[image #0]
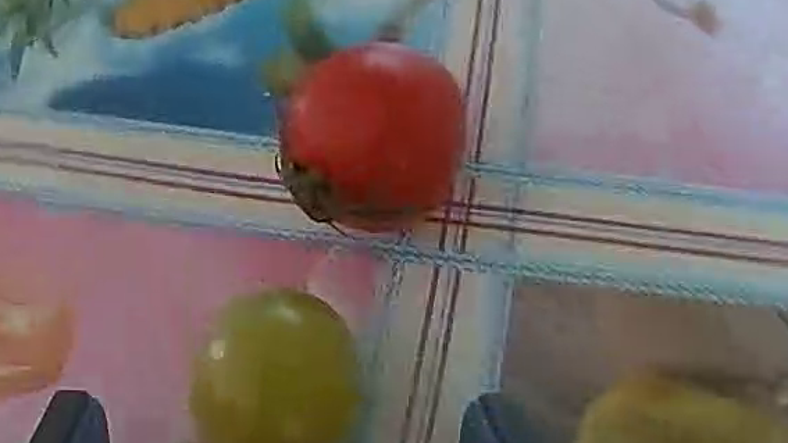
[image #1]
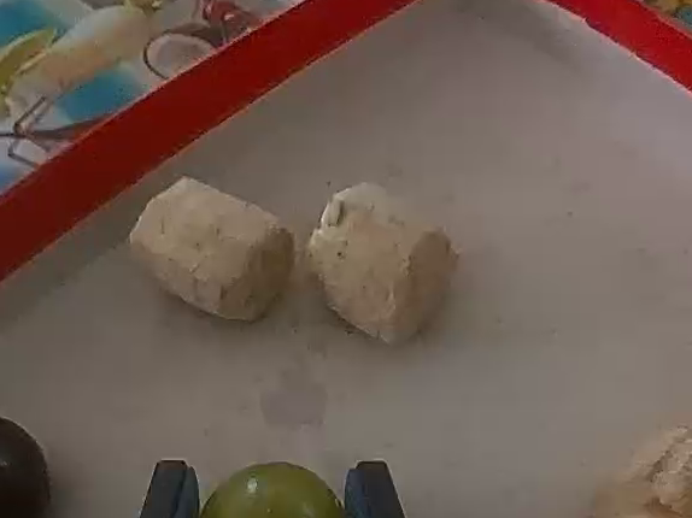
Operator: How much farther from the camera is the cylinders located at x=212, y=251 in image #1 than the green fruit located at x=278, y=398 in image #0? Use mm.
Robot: 27 millimeters
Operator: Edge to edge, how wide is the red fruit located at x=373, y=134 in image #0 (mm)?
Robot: 30 millimeters
